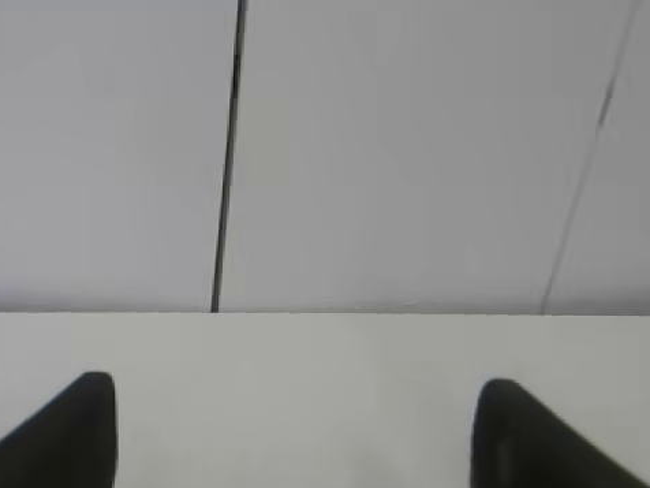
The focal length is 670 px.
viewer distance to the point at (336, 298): 73 centimetres.
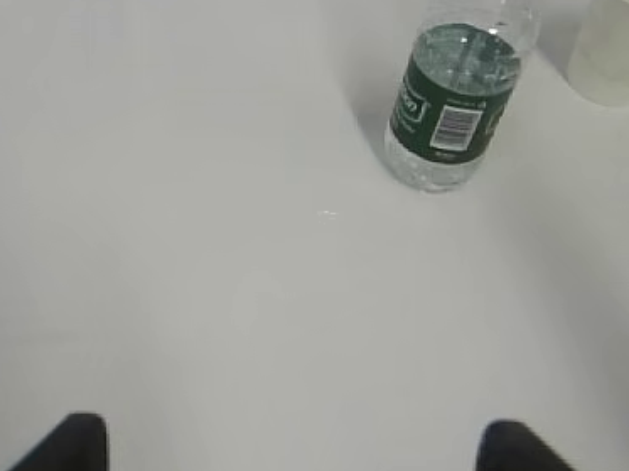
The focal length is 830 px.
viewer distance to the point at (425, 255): 44 centimetres.
